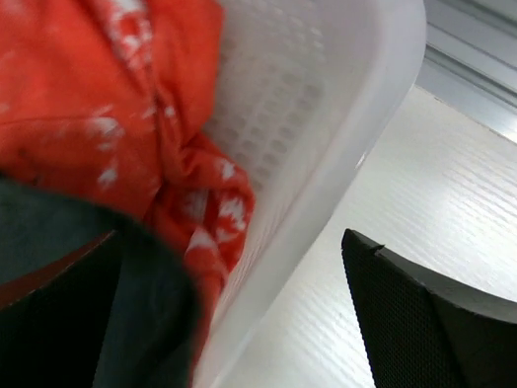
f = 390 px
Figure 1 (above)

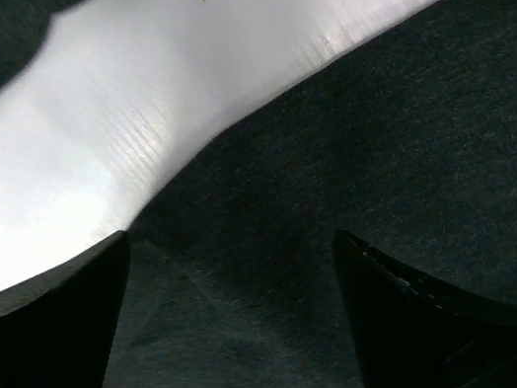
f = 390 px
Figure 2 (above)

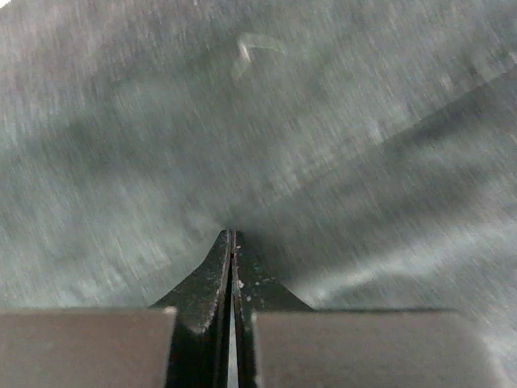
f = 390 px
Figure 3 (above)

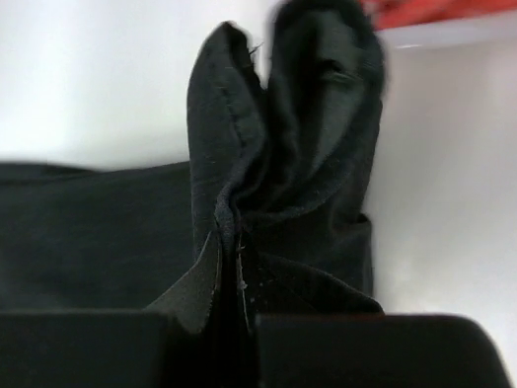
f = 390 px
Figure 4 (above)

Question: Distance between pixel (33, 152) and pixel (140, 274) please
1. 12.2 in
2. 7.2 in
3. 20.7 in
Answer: 2

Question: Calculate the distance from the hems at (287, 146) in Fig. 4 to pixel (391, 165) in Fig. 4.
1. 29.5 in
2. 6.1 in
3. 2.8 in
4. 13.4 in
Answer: 2

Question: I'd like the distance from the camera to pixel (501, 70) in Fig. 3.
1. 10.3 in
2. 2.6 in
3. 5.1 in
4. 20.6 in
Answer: 3

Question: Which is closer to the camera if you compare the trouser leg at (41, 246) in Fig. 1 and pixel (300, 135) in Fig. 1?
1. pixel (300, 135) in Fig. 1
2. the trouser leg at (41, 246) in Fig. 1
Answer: 2

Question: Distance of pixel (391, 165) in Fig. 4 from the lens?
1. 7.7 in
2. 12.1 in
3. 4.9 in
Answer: 2

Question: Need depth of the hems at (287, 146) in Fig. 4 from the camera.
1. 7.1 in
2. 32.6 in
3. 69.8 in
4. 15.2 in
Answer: 1

